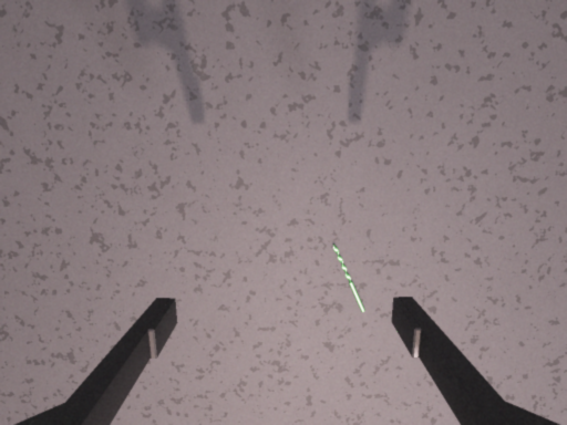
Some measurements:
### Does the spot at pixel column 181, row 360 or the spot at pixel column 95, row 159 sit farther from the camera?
Between the spot at pixel column 181, row 360 and the spot at pixel column 95, row 159, the greater distance from the camera belongs to the spot at pixel column 181, row 360.

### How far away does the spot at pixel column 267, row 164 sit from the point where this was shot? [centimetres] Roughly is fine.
The range from the camera to the spot at pixel column 267, row 164 is 23 cm.

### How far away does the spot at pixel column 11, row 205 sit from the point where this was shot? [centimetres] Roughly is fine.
From the viewpoint of this photo, the spot at pixel column 11, row 205 is 24 cm away.

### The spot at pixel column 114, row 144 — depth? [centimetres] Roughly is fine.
The estimated depth of the spot at pixel column 114, row 144 from the camera is 23 cm.

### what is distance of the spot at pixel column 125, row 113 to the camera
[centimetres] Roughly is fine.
Judging by eye, the spot at pixel column 125, row 113 is 23 cm from the camera.

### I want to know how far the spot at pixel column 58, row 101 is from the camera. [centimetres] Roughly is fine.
Along the camera's viewing axis, the spot at pixel column 58, row 101 is 23 cm out.

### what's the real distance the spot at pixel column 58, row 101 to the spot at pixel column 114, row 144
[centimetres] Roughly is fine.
Taking depth into account, the spot at pixel column 58, row 101 and the spot at pixel column 114, row 144 are 5 cm apart.

